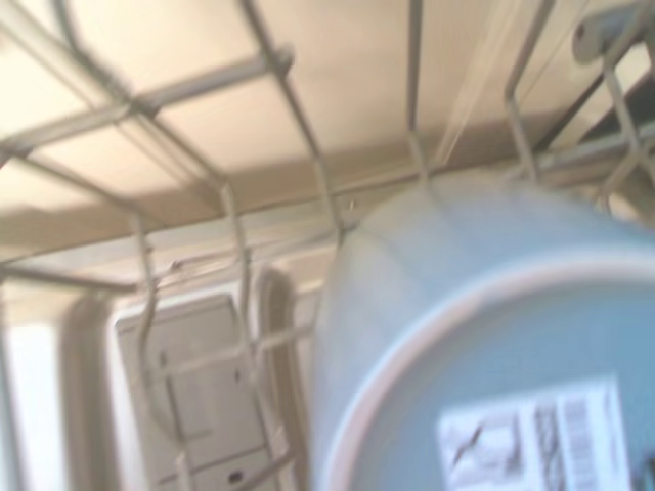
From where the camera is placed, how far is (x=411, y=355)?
0.282ft

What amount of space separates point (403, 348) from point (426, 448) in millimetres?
16

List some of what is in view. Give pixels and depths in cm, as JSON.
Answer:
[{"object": "mug", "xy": [481, 339], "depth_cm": 8.6}]

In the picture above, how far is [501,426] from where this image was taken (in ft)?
0.290

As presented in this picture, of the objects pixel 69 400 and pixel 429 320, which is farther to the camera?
pixel 69 400

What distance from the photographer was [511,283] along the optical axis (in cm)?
8.5

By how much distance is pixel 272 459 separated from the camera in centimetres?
40.1

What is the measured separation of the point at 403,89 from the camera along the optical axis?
42.8 cm

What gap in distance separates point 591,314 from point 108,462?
1.202 ft

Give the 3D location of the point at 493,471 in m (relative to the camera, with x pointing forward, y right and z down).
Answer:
(0.089, 0.023, 0.032)

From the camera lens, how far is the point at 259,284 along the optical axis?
1.444 feet

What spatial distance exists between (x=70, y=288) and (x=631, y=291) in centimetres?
37.4

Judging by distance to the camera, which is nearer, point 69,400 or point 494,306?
point 494,306

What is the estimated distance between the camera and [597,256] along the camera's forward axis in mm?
85

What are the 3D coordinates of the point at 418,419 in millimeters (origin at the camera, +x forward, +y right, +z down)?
(88, 12, 25)

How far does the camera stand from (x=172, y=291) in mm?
415

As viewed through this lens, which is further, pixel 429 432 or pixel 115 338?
pixel 115 338
